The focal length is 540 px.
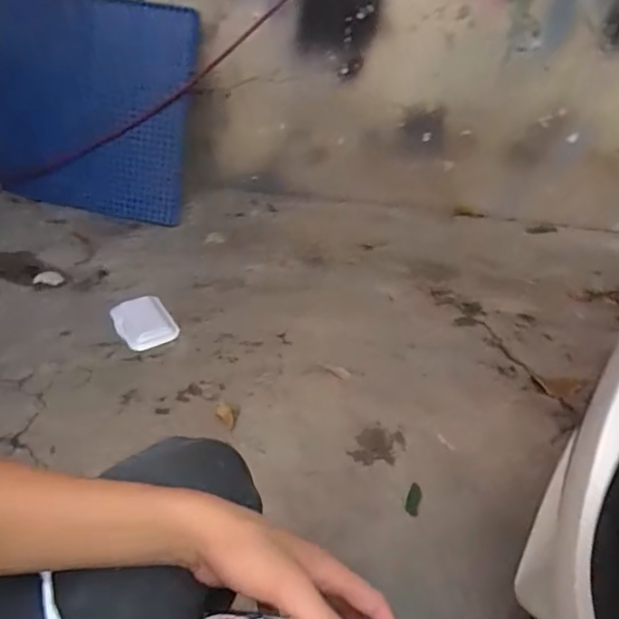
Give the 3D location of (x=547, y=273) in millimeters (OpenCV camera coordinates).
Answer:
(622, -93, 1413)

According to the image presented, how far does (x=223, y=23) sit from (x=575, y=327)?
1.173 meters

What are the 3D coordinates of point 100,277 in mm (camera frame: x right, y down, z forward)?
(-492, -76, 1280)

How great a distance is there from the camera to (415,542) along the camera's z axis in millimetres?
896

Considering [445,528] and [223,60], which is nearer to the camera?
[445,528]

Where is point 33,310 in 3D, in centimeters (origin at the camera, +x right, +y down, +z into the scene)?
(-60.4, 0.3, 118.9)

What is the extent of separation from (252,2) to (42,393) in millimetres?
1073

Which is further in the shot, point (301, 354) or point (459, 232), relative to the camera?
point (459, 232)

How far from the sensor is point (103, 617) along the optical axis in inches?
15.04

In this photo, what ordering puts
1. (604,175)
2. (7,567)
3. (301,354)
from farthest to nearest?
(604,175), (301,354), (7,567)

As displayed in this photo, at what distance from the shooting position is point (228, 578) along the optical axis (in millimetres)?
315

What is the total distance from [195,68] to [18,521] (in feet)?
4.348

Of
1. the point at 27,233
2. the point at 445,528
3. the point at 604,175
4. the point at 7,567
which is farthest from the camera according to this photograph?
the point at 604,175

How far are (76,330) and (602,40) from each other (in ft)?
4.794

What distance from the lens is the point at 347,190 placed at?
163.4cm

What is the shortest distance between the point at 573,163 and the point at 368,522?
1192 mm

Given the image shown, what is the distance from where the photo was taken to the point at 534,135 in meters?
1.533

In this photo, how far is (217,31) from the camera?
4.778 feet

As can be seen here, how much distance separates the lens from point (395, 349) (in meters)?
1.205

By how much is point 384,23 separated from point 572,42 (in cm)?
49.6

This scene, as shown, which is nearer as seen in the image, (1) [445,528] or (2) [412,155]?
(1) [445,528]

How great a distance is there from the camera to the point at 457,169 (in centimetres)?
159.6

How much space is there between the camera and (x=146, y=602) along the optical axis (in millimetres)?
390
